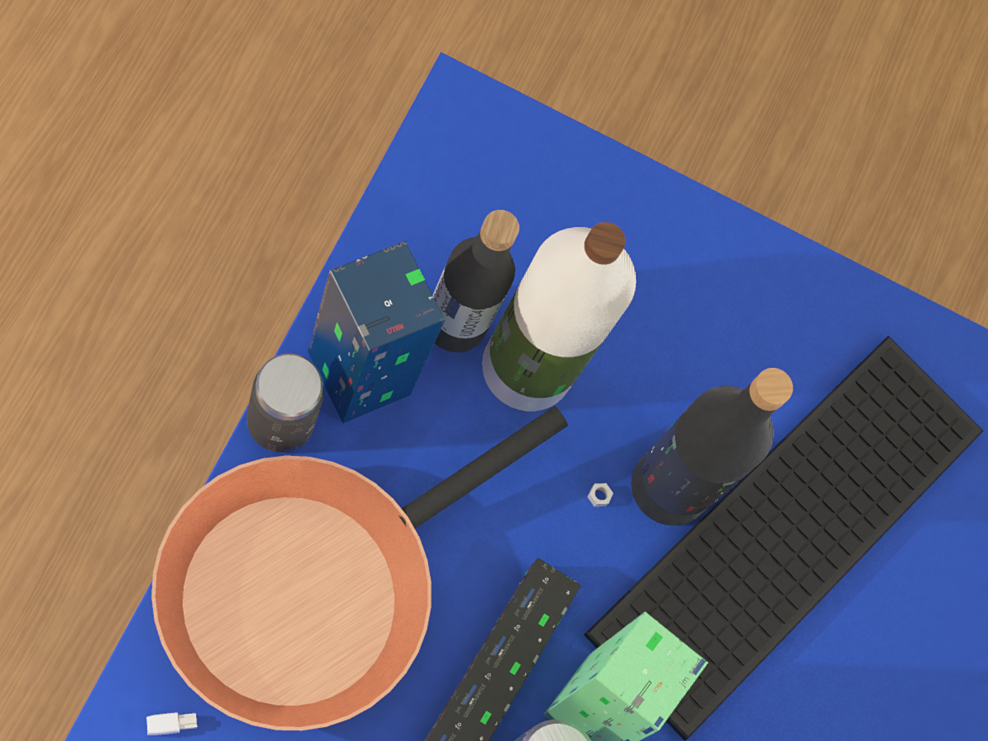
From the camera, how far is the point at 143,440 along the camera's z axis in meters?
2.368

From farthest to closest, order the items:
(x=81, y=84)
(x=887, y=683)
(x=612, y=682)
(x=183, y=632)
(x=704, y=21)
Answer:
1. (x=704, y=21)
2. (x=81, y=84)
3. (x=887, y=683)
4. (x=183, y=632)
5. (x=612, y=682)

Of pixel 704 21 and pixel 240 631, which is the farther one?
pixel 704 21

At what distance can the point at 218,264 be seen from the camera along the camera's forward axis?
246.3 cm

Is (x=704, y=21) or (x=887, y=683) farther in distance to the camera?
(x=704, y=21)

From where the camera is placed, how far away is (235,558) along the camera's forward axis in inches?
64.22

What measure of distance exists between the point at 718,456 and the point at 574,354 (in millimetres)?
152

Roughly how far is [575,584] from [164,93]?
1172mm

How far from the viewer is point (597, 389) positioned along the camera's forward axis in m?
1.750

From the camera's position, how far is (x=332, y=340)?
160.6 centimetres

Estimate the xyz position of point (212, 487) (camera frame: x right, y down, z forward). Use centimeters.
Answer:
(-24.5, 10.2, 161.0)

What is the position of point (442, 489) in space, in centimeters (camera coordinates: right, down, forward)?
(-4.6, 10.5, 163.7)

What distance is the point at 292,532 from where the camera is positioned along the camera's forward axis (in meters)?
1.648

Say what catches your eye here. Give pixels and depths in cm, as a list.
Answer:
- bottle [709,449]: 153.7 cm
- pan [305,584]: 163.5 cm

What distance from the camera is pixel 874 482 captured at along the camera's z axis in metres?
1.754

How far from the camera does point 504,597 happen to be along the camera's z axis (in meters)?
1.669

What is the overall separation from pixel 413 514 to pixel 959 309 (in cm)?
127.5

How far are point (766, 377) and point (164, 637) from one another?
54.9 cm
